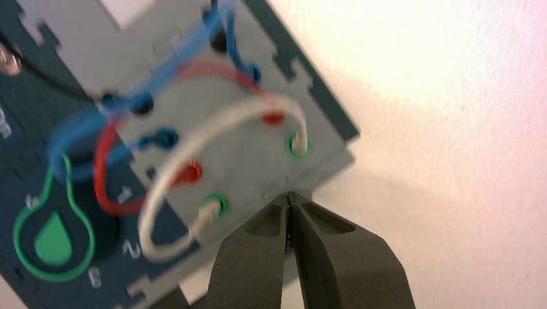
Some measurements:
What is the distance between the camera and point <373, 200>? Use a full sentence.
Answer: From the lens, point <373, 200> is about 9.2 inches away.
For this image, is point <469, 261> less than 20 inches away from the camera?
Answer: Yes
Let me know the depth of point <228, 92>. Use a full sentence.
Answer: The depth of point <228, 92> is 8.8 inches.
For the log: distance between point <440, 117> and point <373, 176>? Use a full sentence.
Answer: The distance of point <440, 117> from point <373, 176> is about 2.9 inches.
